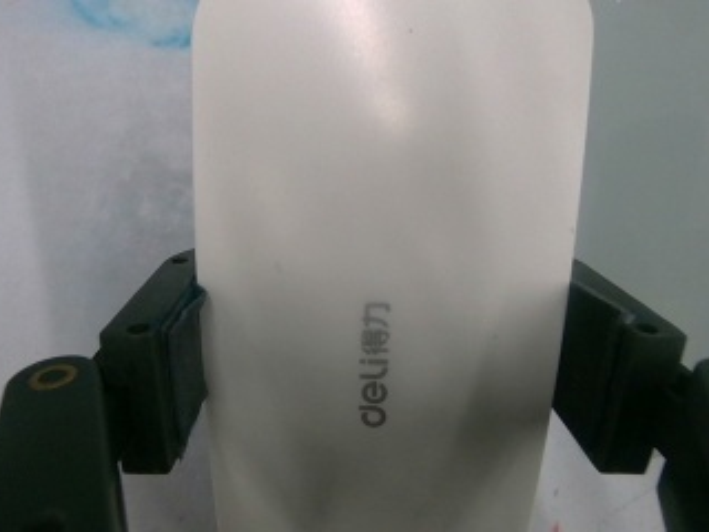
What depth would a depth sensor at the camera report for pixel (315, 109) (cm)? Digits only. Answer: 7.6
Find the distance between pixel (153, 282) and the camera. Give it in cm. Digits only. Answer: 8.2
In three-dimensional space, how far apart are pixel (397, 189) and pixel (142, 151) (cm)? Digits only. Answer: 10.6
